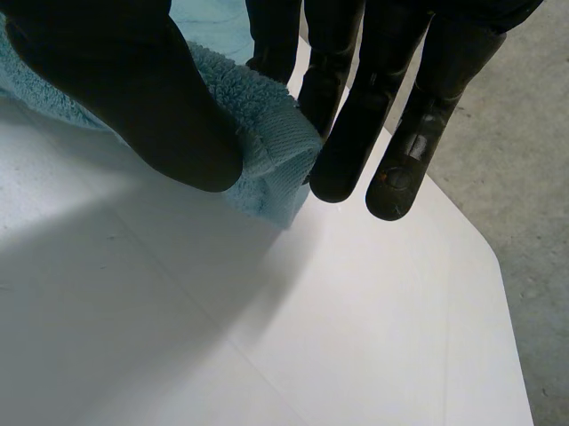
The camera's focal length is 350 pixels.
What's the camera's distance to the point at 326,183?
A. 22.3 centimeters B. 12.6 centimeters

B.

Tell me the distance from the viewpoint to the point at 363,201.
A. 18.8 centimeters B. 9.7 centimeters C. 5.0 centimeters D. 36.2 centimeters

D.

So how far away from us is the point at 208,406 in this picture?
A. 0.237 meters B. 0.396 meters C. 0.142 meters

C.

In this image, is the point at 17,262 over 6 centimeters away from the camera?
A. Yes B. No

A.

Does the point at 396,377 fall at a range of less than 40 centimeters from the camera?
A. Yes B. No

A.

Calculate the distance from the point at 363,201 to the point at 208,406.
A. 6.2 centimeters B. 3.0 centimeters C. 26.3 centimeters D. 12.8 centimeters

C.

